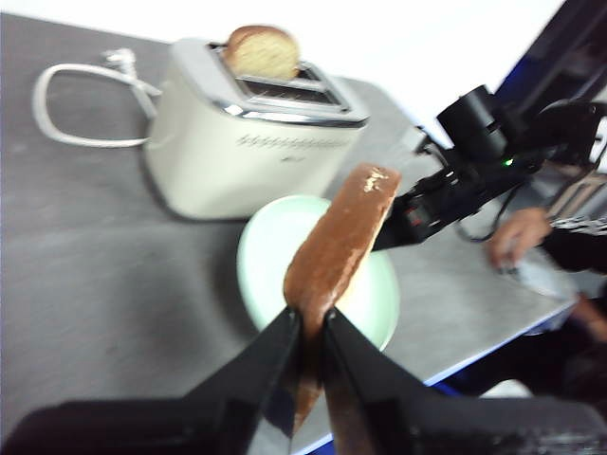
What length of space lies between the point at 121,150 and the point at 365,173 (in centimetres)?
52.4

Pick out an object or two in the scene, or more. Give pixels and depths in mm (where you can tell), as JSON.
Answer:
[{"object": "toaster", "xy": [238, 133], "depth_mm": 456}, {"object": "plate", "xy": [261, 250], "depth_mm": 456}, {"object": "white cord", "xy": [102, 143]}]

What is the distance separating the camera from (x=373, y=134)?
1004mm

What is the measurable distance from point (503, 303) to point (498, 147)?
0.402 metres

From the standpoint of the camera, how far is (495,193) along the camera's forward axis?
1.464 feet

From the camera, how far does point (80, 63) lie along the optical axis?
68.7 centimetres

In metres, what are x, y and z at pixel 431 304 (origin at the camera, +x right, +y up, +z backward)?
(0.183, -0.117, -0.654)

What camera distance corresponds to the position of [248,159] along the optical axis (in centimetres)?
49.1

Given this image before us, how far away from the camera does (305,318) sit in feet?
0.379

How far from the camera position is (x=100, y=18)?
782 mm

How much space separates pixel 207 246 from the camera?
20.99 inches

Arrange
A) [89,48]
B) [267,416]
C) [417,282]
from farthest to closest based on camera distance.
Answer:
[89,48]
[417,282]
[267,416]

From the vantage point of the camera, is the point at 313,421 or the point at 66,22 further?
the point at 66,22

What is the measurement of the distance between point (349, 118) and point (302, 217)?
0.457ft

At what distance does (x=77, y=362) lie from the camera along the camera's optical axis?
1.239ft

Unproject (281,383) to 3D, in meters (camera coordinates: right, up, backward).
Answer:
(-0.006, -0.034, -0.093)

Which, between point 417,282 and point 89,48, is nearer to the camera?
point 417,282

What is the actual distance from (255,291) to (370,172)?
28.4 cm
